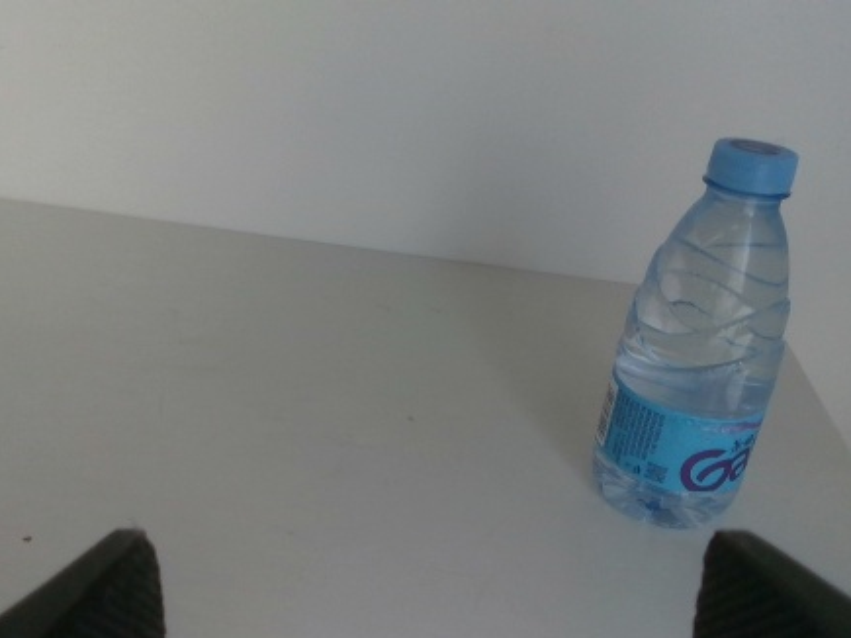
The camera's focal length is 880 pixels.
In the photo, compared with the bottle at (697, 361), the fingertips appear lower.
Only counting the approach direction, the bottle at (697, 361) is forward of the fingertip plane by 0.228 metres.
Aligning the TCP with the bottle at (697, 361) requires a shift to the right.
